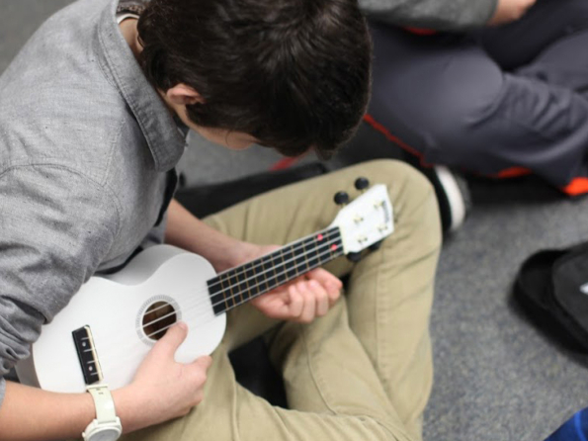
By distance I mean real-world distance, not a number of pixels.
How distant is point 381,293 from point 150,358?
37 centimetres

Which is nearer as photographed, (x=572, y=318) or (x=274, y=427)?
(x=274, y=427)

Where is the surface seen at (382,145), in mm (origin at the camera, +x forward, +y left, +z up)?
(1593, -169, 142)

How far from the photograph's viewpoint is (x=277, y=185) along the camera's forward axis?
142cm

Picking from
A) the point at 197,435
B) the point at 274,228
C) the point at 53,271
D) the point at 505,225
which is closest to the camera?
the point at 53,271

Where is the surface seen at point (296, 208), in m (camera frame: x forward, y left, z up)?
(1.23, 0.00, 0.02)

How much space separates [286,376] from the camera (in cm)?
112

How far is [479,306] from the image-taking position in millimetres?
1375

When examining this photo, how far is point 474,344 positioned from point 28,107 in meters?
0.81

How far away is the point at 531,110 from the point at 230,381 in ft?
2.33

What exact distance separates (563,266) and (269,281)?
53cm

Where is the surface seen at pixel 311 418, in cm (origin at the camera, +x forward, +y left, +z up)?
(102, -2, -24)

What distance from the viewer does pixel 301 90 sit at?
756 millimetres

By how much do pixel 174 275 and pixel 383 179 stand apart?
1.30 feet

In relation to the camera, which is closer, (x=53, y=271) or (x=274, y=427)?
(x=53, y=271)

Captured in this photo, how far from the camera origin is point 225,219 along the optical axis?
1225mm

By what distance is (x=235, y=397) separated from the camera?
40.7 inches

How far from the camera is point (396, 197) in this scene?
4.07 ft

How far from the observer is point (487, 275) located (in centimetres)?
142

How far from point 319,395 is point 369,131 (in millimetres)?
695

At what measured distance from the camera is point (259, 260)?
107 centimetres

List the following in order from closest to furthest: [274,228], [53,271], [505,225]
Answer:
[53,271]
[274,228]
[505,225]
